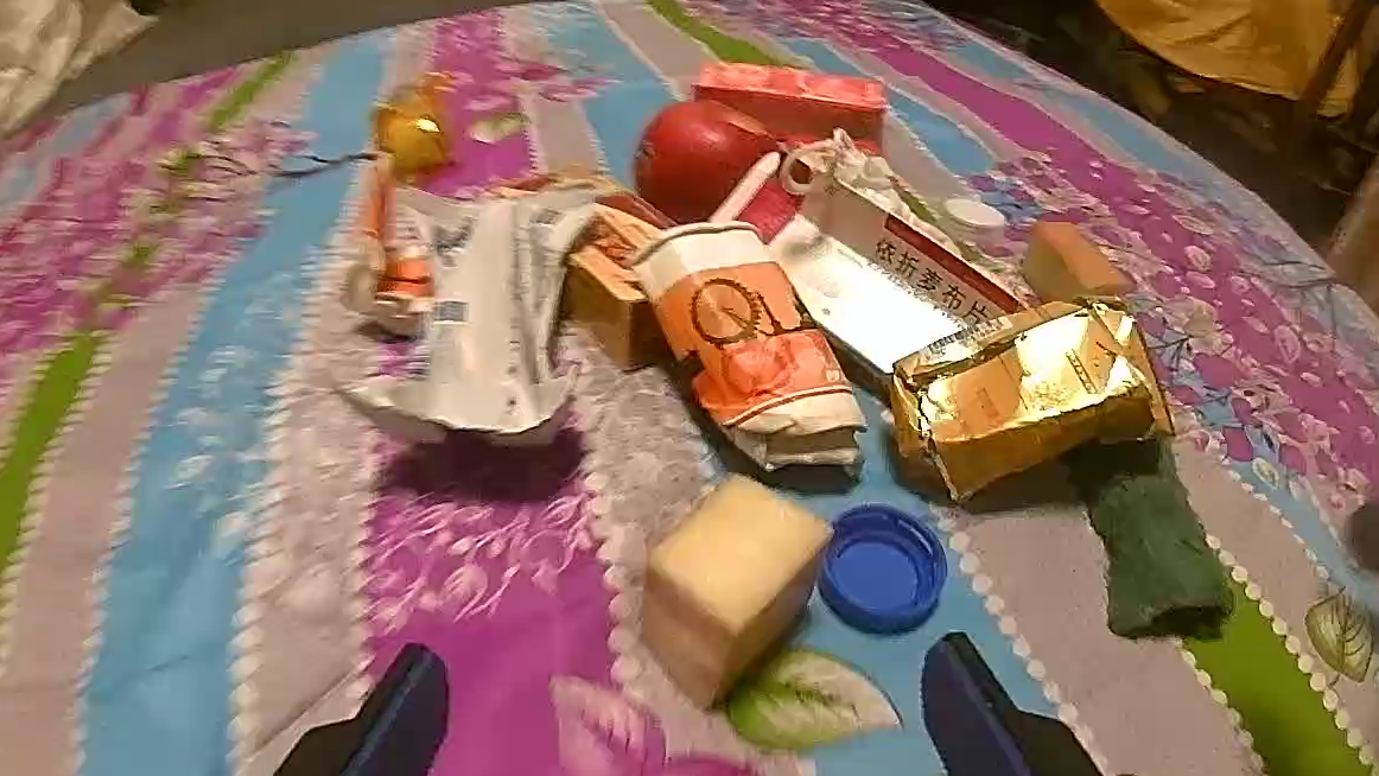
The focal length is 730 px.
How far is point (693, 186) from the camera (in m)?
0.335
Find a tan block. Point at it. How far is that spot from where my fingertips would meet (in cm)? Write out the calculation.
Where the fingertips would meet: at (686, 659), depth ≈ 13.1 cm
Tan block: at (736, 587), depth ≈ 17.5 cm
Forward = object depth - fingertip depth = 17.5 - 13.1 = 4.4 cm
Right of the fingertips ≈ 1.2 cm
Down from the fingertips ≈ -0.6 cm
Straight-line distance = √(forward² + right² + down²) = √(4.4² + 1.2² + (-0.6)²) = 4.6 cm
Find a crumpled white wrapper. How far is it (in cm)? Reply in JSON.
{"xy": [493, 315], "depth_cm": 23.9}
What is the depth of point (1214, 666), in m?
0.192
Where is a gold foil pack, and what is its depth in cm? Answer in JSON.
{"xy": [1027, 398], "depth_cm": 22.1}
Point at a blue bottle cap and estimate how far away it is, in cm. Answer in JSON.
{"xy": [884, 570], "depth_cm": 22.4}
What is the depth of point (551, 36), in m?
0.644
